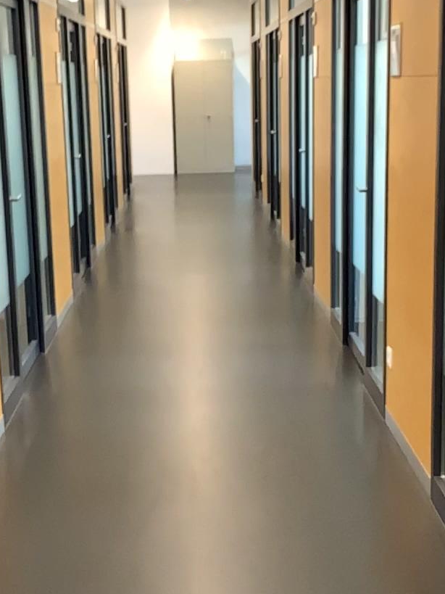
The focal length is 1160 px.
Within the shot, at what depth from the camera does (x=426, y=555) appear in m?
3.86

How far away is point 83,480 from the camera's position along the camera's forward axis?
466 centimetres

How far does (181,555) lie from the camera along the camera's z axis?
12.8 feet

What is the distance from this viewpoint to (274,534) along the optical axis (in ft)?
13.4
